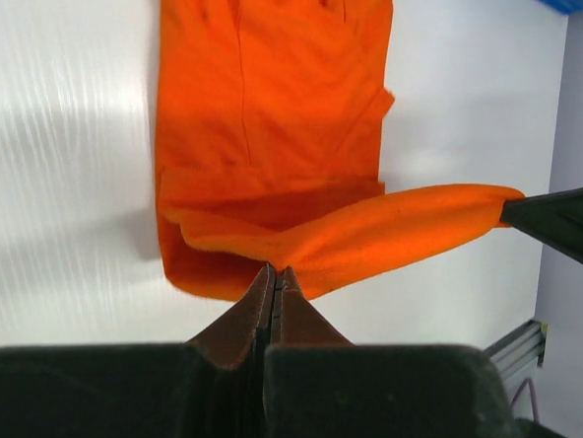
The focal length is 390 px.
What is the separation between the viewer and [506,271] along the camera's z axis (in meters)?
0.58

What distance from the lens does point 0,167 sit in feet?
0.70

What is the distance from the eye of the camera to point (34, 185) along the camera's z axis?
0.731 feet

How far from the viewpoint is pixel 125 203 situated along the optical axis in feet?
0.83

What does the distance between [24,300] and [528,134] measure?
62.2 centimetres

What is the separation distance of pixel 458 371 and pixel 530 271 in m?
0.72

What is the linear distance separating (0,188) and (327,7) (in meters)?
0.26

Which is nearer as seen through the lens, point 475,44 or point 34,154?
point 34,154

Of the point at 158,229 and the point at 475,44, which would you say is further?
the point at 475,44

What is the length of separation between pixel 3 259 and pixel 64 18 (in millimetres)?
141

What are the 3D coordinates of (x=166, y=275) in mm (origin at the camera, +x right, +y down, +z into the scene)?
(-86, 39, 268)

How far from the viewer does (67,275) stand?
24.0 centimetres

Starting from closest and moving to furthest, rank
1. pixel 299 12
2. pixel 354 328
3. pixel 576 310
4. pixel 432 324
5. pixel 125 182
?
pixel 125 182, pixel 299 12, pixel 354 328, pixel 432 324, pixel 576 310

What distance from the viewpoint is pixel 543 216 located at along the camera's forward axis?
0.27 metres

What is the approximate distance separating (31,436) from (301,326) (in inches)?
2.44

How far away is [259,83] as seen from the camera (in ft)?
0.94

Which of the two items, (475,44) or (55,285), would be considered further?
(475,44)

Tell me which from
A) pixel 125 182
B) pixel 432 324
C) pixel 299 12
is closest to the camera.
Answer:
pixel 125 182

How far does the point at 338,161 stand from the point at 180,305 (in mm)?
179

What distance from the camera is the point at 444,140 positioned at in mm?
440

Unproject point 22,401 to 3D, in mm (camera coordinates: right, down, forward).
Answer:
(-22, 15, 31)

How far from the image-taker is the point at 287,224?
31.6cm

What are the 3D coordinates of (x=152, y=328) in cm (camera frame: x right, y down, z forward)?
(-10.0, 7.9, 27.6)
